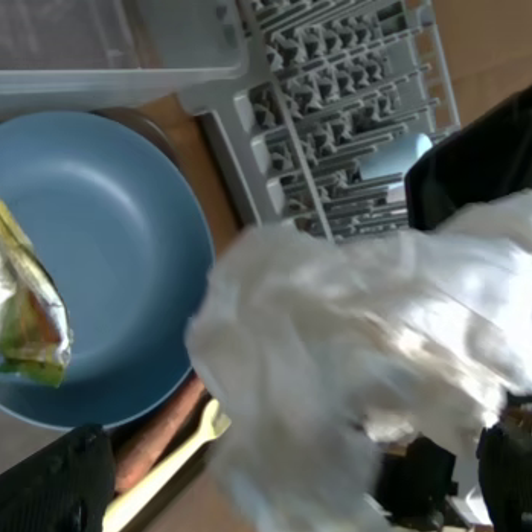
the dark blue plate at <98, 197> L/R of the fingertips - Left
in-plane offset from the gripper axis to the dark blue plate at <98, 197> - 0.144 metres to the left; 0.037 metres down
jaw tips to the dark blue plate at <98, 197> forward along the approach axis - 0.281 metres
